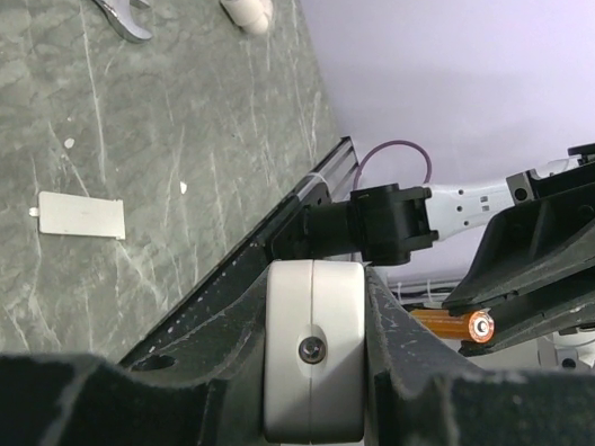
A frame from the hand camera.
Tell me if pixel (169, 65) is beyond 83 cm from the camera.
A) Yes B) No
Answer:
B) No
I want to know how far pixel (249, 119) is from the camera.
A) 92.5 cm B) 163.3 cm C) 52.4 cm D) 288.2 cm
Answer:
C) 52.4 cm
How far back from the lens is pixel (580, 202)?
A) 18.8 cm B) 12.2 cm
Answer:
A) 18.8 cm
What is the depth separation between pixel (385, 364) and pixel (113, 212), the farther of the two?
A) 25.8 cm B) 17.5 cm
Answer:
A) 25.8 cm
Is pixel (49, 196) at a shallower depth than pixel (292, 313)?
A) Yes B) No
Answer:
B) No
